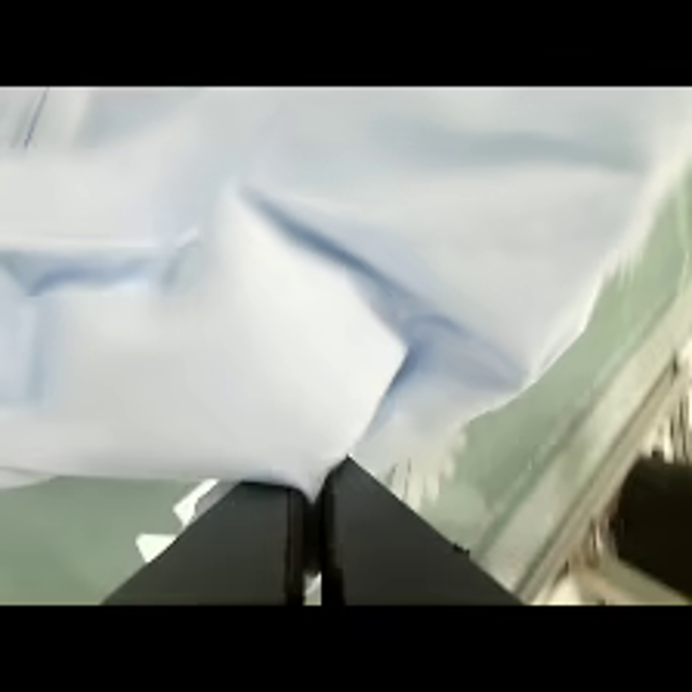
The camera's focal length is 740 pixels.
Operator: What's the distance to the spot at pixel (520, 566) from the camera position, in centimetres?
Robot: The spot at pixel (520, 566) sits about 54.2 centimetres away.
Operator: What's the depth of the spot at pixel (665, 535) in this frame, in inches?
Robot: I'd say 23.9 inches.
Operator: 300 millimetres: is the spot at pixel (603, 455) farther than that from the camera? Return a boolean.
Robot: True
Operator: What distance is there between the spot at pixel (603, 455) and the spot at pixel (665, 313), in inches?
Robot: Roughly 7.1 inches.
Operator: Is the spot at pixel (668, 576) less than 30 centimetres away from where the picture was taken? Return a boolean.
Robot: False
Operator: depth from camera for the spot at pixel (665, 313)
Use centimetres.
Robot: Somewhere near 72.2 centimetres.
